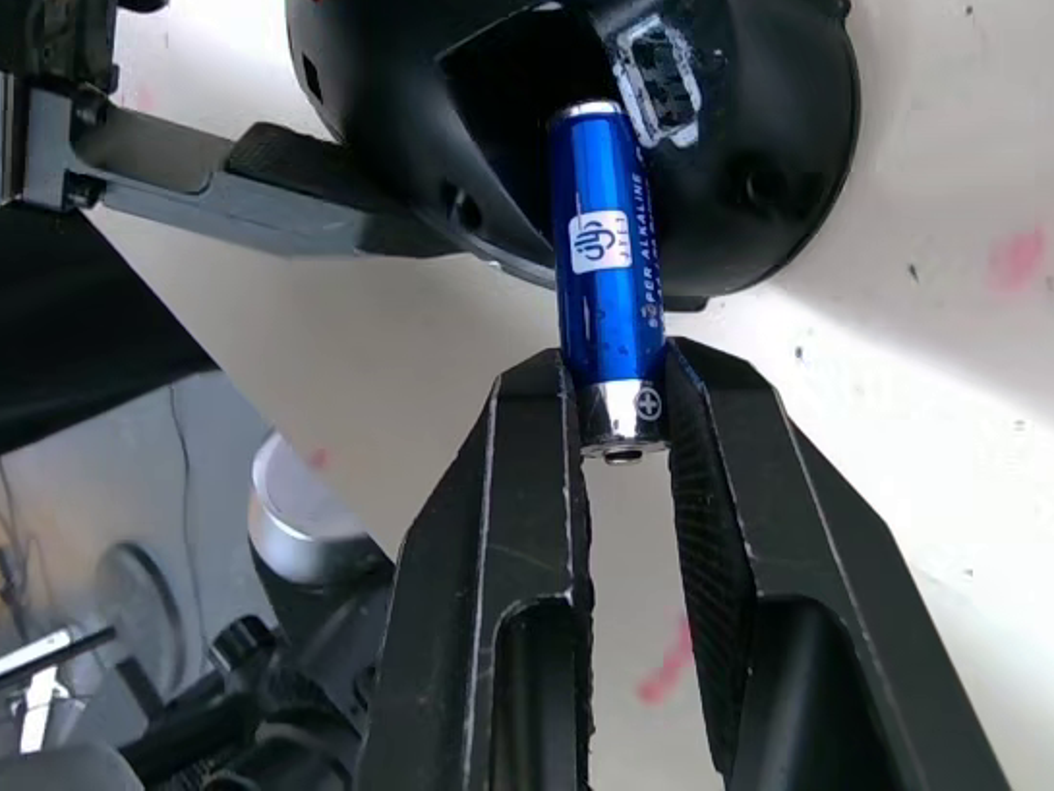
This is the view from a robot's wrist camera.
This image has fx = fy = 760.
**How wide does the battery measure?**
0.5 in

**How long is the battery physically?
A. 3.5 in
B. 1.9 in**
B

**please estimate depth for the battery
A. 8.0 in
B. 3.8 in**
B

